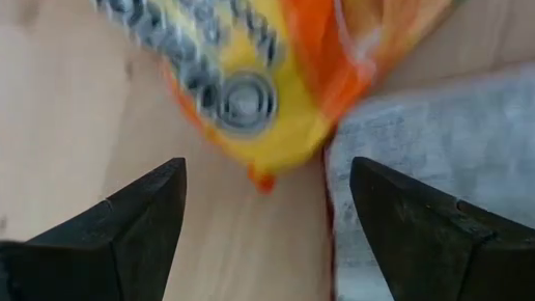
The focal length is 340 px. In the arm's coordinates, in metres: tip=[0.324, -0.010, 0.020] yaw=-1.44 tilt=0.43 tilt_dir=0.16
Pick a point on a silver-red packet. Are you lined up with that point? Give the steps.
Silver-red packet: pixel (467, 138)
Going straight down, the gripper lands at: (270, 175)
Error right in the picture ≈ 0.077 m
Error up in the picture ≈ 0.014 m
Picture right, in the arm's axes = (cos(yaw), sin(yaw)) = (cos(-1.44), sin(-1.44)) = (0.130, -0.991)
Picture up, in the arm's axes = (-sin(yaw), cos(yaw)) = (0.991, 0.130)
Move = error right × picture right + error up × picture up = 0.077 × (0.130, -0.991) + 0.014 × (0.991, 0.130) = (0.024, -0.074) m
Target = tip + move = (0.324, -0.010) + (0.024, -0.074) = (0.348, -0.084) m
Length of the move = √(0.024² + (-0.074)²) = 0.078 m
Lined up (within 0.02 m)? 0.078 ≥ 0.02, so no
